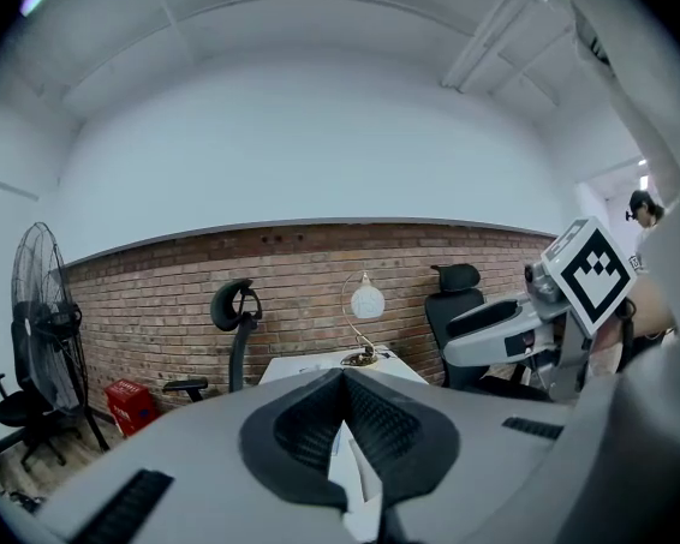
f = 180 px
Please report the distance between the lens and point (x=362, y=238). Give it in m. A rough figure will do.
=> Point (x=362, y=238) sits about 1.00 meters away.
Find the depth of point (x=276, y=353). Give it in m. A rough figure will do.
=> Approximately 0.89 meters.
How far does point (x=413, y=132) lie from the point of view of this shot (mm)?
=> Roughly 940 millimeters.
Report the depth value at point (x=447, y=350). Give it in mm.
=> Estimated at 139 millimeters.
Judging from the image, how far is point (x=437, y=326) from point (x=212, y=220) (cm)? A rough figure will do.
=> Just about 121 centimeters.
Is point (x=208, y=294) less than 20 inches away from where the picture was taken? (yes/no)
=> no
